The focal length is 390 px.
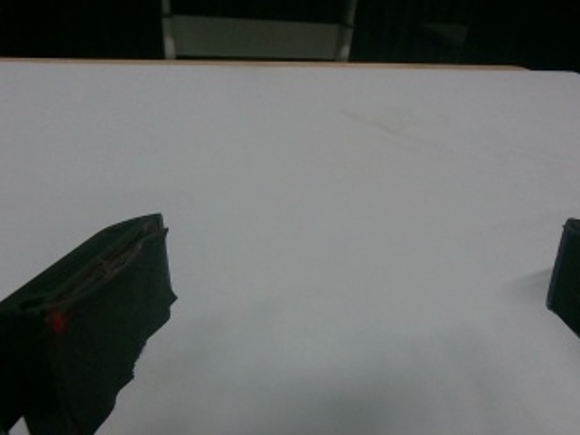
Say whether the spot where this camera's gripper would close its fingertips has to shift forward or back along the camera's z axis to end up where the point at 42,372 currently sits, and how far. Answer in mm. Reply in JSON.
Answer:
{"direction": "back", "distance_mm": 53}

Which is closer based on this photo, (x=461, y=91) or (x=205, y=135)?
(x=205, y=135)

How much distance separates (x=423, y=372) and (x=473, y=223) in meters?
0.111

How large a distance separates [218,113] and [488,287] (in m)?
0.225

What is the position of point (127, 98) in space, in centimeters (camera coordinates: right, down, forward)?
(-12.2, -9.0, 30.7)

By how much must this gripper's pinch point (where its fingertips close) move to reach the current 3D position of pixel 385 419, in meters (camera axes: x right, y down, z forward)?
(0.012, 0.059, 0.015)

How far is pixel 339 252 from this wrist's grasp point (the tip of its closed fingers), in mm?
79

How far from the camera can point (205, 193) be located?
22.1 cm

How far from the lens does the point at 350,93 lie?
1.224ft

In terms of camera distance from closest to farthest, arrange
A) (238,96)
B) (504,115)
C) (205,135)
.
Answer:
(205,135), (238,96), (504,115)

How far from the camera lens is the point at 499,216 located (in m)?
0.230

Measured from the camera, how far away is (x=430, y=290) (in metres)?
0.176

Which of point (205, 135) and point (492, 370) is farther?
point (205, 135)

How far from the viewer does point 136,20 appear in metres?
1.590

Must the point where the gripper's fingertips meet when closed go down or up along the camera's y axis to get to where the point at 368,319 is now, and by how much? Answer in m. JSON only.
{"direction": "down", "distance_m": 0.035}

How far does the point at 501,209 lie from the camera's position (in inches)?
9.29

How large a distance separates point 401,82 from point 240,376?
0.374 m

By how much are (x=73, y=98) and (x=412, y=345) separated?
0.942ft

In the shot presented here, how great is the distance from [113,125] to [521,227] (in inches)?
10.54

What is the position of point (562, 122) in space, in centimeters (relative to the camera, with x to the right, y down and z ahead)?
(27.7, -9.7, 37.6)

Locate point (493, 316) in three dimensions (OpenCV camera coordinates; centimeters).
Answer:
(9.0, 4.4, 16.6)

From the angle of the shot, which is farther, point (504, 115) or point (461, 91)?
point (461, 91)

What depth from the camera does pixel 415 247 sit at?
199 millimetres

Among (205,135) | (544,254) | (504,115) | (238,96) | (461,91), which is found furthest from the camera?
(461,91)

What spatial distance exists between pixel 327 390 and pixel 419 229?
11.0cm

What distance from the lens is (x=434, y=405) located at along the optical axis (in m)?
0.132

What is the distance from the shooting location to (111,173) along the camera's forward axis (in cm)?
22.7
